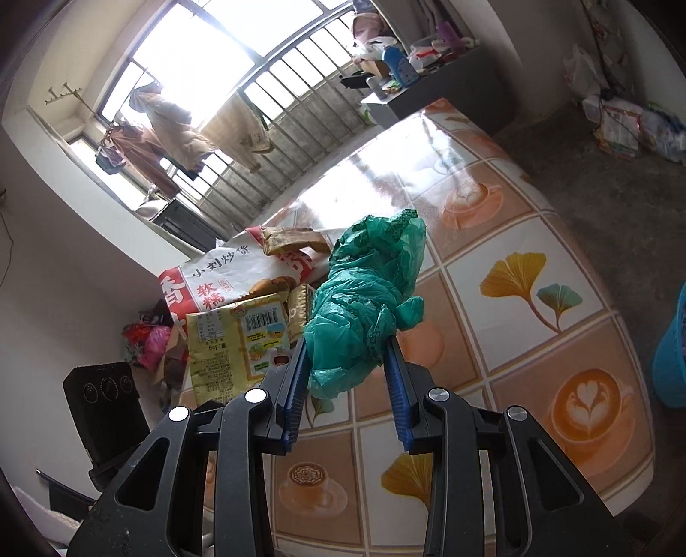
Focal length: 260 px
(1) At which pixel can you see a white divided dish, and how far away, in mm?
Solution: not in this picture
